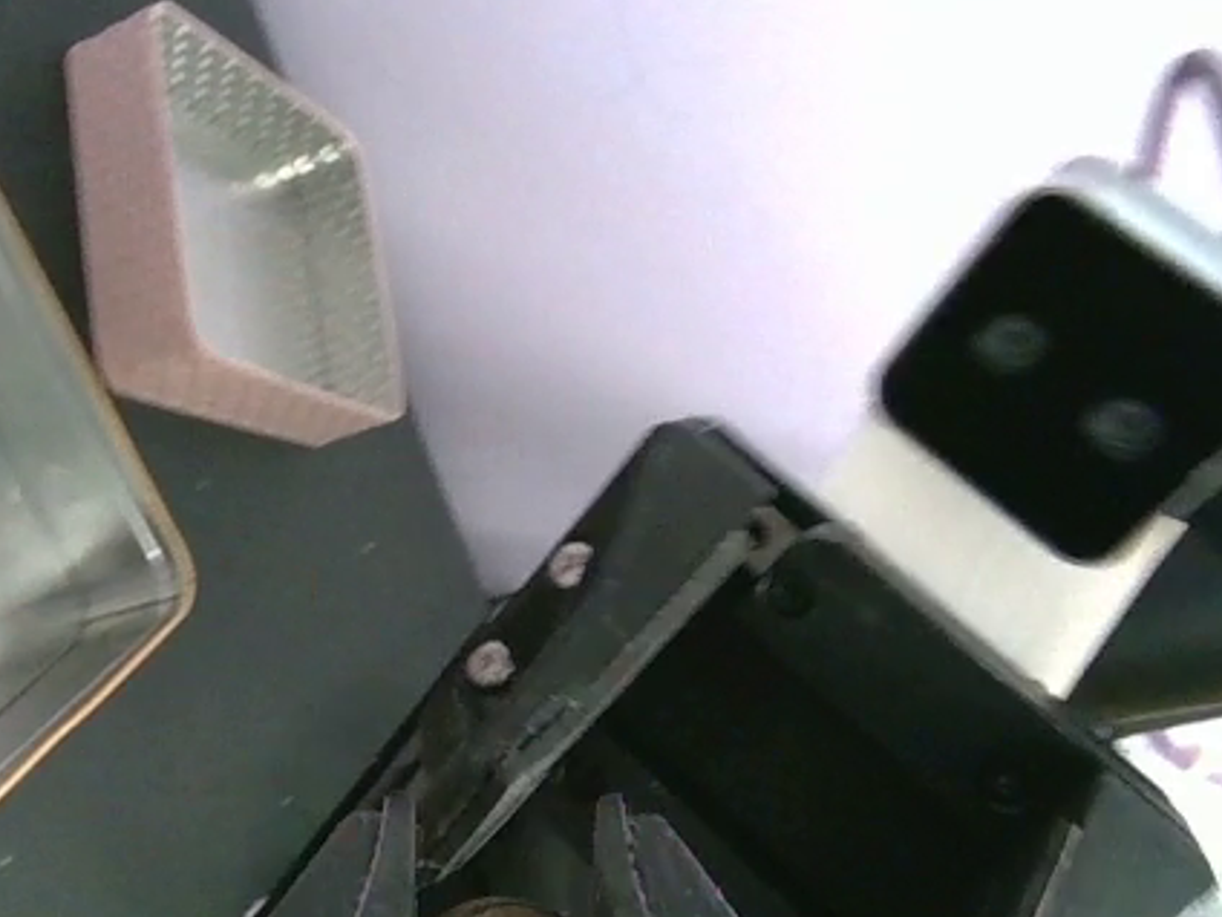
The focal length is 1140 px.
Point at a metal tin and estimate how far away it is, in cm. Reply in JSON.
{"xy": [243, 312], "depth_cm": 58.6}
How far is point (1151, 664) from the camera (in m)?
0.218
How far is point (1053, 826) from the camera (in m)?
0.148
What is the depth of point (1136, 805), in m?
0.151
